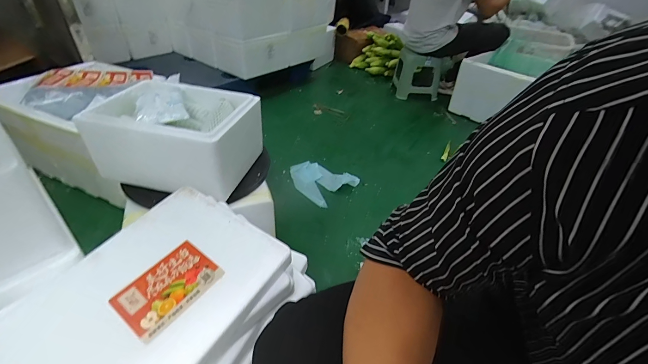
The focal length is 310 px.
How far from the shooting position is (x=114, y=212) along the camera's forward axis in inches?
42.00

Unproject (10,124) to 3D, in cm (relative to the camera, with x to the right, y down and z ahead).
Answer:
(-103.6, -19.2, 103.9)

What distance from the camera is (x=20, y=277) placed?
486 mm

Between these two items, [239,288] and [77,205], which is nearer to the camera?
[239,288]

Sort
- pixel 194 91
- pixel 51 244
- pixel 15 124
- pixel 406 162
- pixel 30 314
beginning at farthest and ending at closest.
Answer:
1. pixel 406 162
2. pixel 15 124
3. pixel 194 91
4. pixel 51 244
5. pixel 30 314

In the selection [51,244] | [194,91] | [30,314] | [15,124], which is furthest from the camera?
[15,124]

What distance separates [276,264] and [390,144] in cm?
117.1

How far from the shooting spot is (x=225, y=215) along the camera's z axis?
54.9 centimetres

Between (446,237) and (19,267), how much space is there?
0.615m

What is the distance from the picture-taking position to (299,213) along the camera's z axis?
3.693 feet

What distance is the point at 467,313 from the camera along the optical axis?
41.8 centimetres

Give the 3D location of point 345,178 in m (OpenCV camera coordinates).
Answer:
(0.086, -0.016, 1.287)

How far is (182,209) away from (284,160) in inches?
33.80

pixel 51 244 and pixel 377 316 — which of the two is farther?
pixel 51 244

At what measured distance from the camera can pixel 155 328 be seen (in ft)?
1.357

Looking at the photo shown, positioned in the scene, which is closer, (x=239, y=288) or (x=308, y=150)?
(x=239, y=288)

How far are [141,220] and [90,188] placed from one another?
76.8 centimetres

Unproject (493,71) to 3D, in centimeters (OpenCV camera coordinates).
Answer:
(87.4, -57.1, 162.2)

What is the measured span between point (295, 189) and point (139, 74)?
0.699 meters

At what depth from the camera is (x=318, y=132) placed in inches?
67.36

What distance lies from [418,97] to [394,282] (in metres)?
1.836

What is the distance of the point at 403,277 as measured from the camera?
32.3cm

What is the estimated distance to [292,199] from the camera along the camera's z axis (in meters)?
1.173
